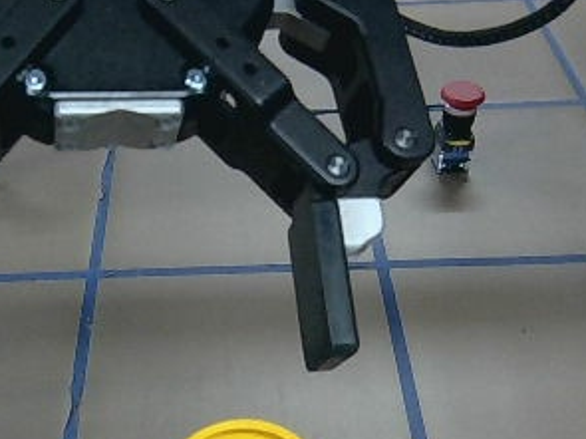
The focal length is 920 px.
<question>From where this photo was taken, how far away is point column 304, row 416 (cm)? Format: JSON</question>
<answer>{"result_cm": 64.0}</answer>
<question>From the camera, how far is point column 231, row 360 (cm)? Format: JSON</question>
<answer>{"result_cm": 68.1}</answer>
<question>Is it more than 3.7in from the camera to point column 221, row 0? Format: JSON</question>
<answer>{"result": true}</answer>
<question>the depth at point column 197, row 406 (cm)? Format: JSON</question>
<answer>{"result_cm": 64.4}</answer>
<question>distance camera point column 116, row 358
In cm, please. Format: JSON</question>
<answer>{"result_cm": 68.0}</answer>
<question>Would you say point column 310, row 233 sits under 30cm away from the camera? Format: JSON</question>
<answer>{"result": true}</answer>
